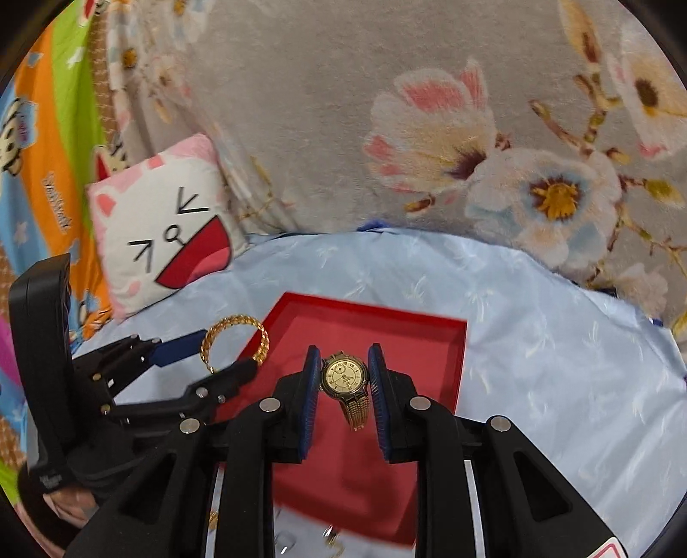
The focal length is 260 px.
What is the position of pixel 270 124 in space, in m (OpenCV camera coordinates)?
(-0.120, -0.265, 0.356)

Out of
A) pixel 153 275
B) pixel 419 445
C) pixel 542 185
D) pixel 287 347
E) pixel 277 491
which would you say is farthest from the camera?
pixel 153 275

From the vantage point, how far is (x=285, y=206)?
50.3cm

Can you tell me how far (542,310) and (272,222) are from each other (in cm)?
53.9

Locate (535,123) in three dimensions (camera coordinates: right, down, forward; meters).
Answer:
(0.199, -0.173, 0.183)

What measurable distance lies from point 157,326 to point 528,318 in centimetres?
62.1

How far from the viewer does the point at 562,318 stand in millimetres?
257

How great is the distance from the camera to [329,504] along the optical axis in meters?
0.197

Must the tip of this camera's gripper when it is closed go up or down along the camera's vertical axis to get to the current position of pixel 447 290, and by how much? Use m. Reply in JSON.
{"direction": "up", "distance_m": 0.034}

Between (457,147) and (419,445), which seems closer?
(419,445)

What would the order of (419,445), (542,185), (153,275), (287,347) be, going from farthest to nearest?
(153,275), (287,347), (542,185), (419,445)

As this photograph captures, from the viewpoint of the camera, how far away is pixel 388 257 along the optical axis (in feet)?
1.328

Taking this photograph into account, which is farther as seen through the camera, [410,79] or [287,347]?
[287,347]

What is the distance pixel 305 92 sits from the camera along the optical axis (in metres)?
0.287

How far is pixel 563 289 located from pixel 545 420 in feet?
0.586

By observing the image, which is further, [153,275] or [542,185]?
[153,275]

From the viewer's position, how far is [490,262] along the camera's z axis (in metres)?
0.332

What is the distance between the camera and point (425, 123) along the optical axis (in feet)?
0.837

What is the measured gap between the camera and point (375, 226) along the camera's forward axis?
452 mm

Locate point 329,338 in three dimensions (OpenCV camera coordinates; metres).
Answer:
(-0.020, 0.066, 0.354)

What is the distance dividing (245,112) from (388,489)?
0.555 m

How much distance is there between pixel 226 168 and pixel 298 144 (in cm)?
25.4

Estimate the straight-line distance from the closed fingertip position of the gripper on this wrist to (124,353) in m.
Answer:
0.161

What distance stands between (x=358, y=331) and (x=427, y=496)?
310 millimetres

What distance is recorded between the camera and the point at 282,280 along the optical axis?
44.6cm

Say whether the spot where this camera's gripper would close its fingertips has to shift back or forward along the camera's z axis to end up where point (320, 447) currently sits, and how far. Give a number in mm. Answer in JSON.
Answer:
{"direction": "forward", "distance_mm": 117}

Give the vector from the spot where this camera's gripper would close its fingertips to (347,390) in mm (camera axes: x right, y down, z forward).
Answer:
(0, 9, -16)
